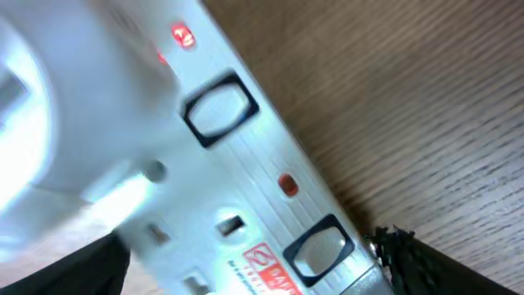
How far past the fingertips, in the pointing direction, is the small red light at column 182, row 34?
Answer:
Roughly 1.1 cm ahead of the tips.
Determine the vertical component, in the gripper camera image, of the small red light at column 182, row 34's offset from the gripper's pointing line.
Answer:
Just 6.9 cm up.
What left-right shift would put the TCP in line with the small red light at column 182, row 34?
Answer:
2.2 cm left, more or less.
